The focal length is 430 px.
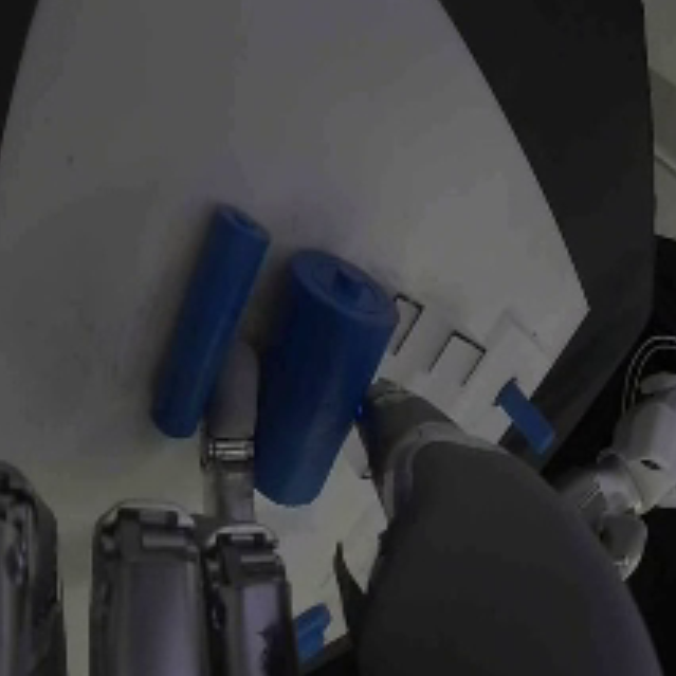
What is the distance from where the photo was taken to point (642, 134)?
23.7 cm

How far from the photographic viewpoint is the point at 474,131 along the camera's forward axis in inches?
5.35

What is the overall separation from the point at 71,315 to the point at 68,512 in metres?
0.052

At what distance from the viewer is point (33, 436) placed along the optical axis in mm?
86

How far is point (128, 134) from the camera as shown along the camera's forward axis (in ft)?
0.246

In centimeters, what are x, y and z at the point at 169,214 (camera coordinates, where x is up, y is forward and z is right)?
(2.2, 8.8, -3.5)

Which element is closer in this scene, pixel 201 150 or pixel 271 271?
pixel 201 150

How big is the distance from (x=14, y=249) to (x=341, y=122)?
0.076 meters

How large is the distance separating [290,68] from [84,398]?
7.7cm

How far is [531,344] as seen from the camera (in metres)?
0.257

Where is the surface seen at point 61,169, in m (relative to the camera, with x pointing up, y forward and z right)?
(0.028, 0.069, -0.050)

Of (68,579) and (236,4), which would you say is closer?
(236,4)

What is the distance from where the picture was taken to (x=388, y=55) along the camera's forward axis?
10.3cm

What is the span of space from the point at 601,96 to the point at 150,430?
0.725ft

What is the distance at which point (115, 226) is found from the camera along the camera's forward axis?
3.19 inches

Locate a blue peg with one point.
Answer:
(312, 376)

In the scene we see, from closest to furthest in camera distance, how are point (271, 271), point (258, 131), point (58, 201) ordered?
1. point (58, 201)
2. point (258, 131)
3. point (271, 271)

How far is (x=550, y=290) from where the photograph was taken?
9.42 inches
